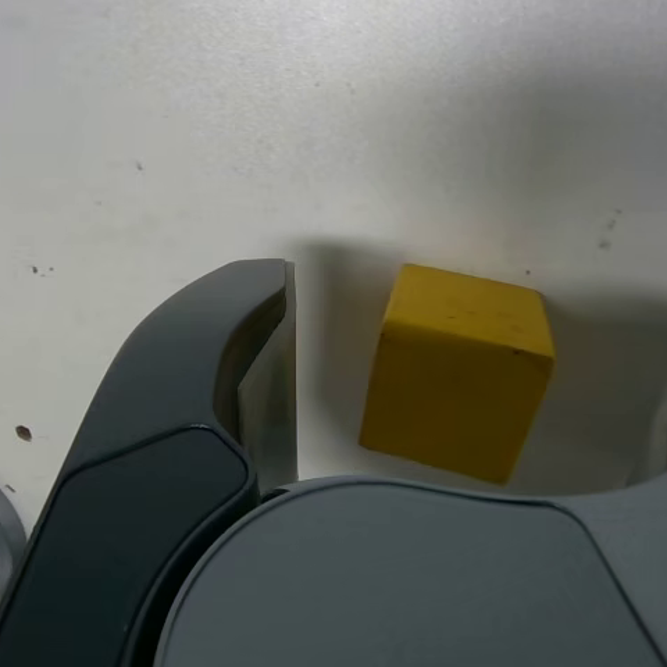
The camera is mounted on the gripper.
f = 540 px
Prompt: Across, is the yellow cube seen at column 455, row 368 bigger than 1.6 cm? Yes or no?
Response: yes

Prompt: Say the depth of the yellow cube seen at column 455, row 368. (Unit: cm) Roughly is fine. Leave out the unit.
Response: 12

